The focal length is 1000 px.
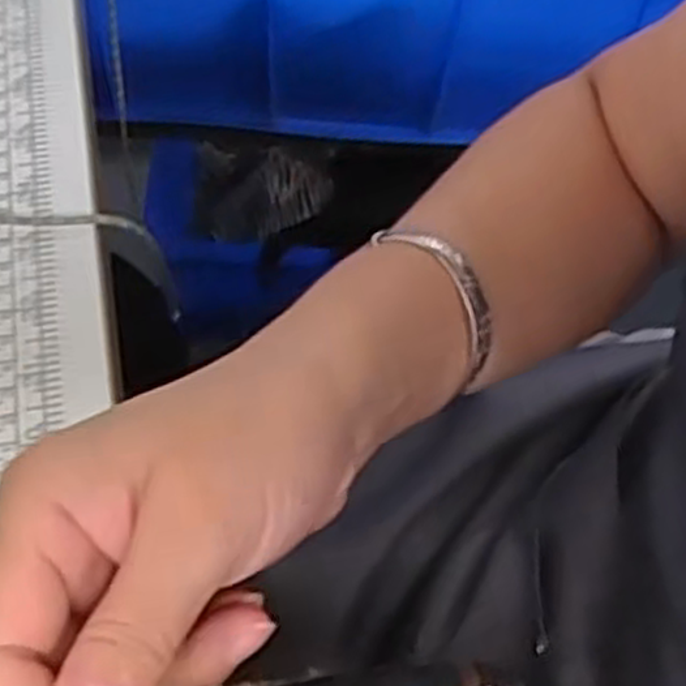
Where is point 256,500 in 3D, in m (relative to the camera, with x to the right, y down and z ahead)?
(-0.021, 0.037, 0.239)

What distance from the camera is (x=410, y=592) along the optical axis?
497 mm

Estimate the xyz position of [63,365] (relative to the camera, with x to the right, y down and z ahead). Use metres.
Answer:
(-0.095, 0.007, 0.339)

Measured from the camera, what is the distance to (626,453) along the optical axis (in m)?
0.432

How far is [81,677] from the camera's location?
0.223 metres

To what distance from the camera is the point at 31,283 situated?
0.354 meters

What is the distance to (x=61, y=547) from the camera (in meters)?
0.236

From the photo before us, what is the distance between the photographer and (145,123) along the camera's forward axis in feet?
2.289

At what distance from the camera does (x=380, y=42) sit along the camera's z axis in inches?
24.99

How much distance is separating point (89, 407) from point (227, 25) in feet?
1.180

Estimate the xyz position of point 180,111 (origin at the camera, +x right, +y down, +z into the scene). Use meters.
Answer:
(-0.112, -0.160, 0.681)

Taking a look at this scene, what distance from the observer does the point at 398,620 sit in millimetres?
500

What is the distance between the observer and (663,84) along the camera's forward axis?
368 mm
